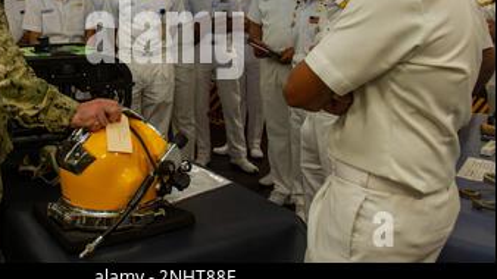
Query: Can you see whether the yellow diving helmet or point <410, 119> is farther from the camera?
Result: the yellow diving helmet
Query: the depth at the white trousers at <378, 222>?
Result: 1.56 metres
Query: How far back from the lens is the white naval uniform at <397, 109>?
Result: 1.54 metres
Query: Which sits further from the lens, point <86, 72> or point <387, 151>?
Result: point <86, 72>
